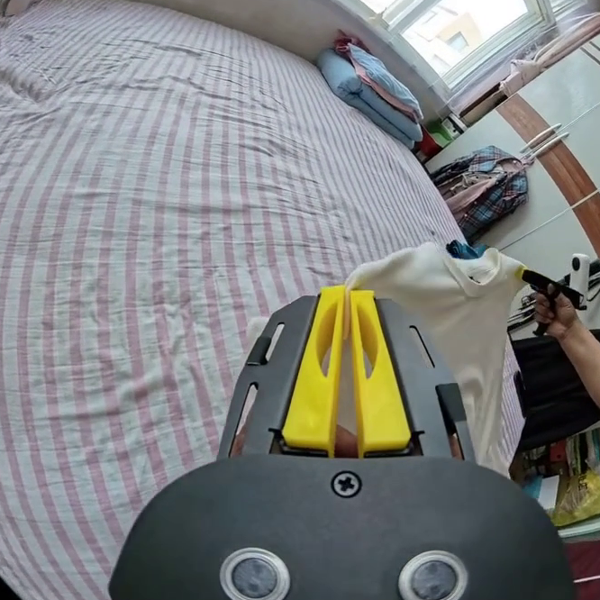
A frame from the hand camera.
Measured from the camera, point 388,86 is 118 cm away.
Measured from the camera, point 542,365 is 135 cm away.
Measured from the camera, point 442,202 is 137 cm away.
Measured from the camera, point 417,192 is 120 cm away.
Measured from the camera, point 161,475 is 28 cm away.
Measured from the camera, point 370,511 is 4 cm away.
